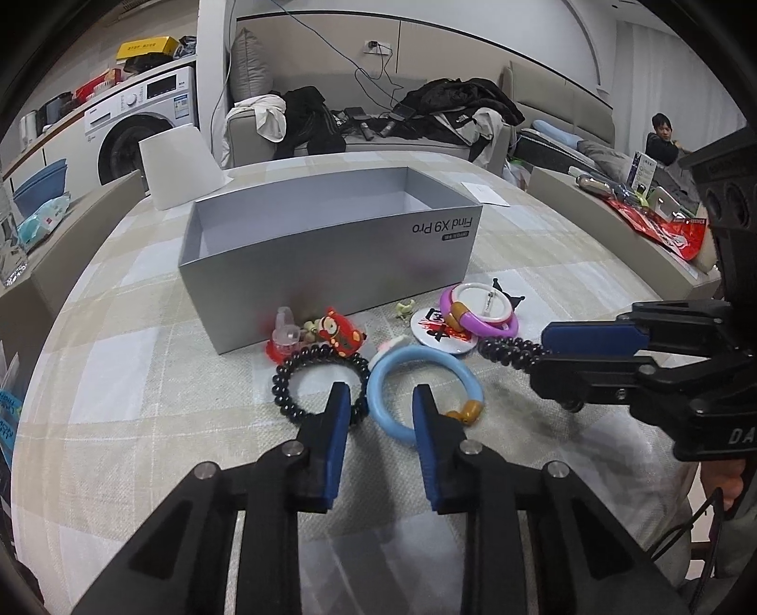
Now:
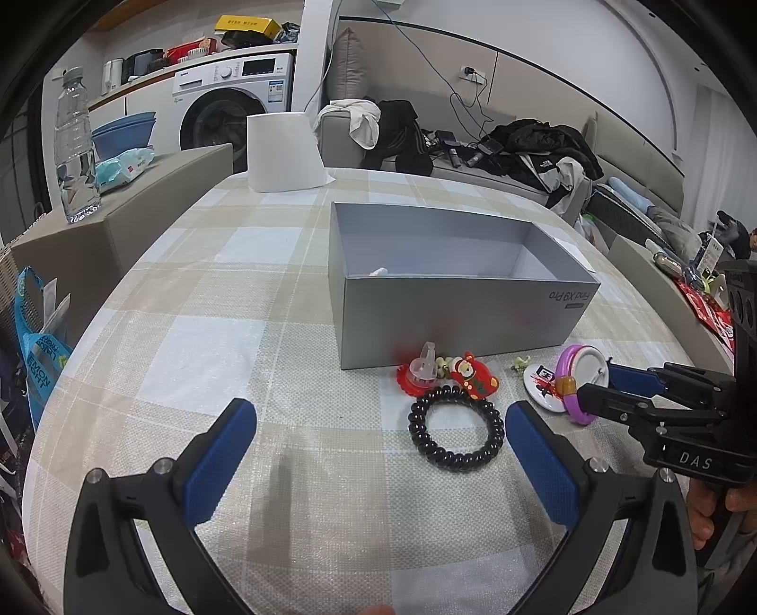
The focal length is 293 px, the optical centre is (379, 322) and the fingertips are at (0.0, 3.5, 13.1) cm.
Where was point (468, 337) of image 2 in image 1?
[339, 295]
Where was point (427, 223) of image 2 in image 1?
[300, 193]
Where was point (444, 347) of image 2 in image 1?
[314, 310]
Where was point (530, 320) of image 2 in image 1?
[404, 261]
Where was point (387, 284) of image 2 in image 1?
[221, 259]
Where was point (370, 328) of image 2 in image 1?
[226, 308]
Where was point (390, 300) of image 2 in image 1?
[232, 275]
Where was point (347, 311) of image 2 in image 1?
[194, 298]
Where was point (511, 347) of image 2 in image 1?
[395, 295]
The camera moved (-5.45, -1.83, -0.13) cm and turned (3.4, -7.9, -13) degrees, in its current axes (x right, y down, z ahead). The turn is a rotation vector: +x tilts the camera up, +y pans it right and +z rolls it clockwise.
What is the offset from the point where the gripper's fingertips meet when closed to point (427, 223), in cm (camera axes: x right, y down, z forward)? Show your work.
Match in image 1: (300, 193)
Lens distortion: too large to triangulate
Depth by eye ≈ 21.6 cm
Right of the camera ≈ 3.8 cm
Down from the camera ≈ -7.7 cm
From the fingertips = (right, down, depth) − fingertips = (3.8, -7.7, 21.6) − (0.0, 3.5, 13.1) = (3.8, -11.2, 8.5) cm
Between the fingers? no
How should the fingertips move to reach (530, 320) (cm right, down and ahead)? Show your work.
Match in image 1: (404, 261)
Lens distortion: too large to triangulate
Depth by eye ≈ 17.2 cm
Right of the camera ≈ 9.8 cm
Down from the camera ≈ -0.2 cm
From the fingertips = (right, down, depth) − fingertips = (9.8, -0.2, 17.2) − (0.0, 3.5, 13.1) = (9.8, -3.7, 4.1) cm
Between the fingers? no
